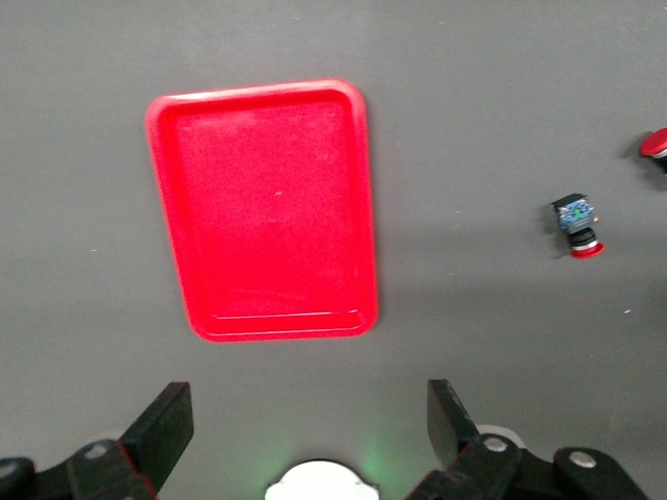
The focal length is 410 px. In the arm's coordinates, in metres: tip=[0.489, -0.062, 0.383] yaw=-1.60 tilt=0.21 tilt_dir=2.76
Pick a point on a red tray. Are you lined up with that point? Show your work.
Red tray: pixel (266, 207)
Where the gripper would land: (349, 220)
Error right in the picture ≈ -0.111 m
Error up in the picture ≈ 0.018 m
Picture right, in the arm's axes = (cos(yaw), sin(yaw)) = (cos(-1.60), sin(-1.60)) = (-0.029, -1.000)
Picture up, in the arm's axes = (-sin(yaw), cos(yaw)) = (1.000, -0.029)
Move = error right · picture right + error up · picture up = -0.111 · (-0.029, -1.000) + 0.018 · (1.000, -0.029) = (0.021, 0.110) m
New position = tip + move = (0.489, -0.062) + (0.021, 0.110) = (0.510, 0.048) m
Distance to move = √(0.021² + 0.110²) = 0.112 m
Lined up (within 0.02 m)? 0.112 ≥ 0.02, so no
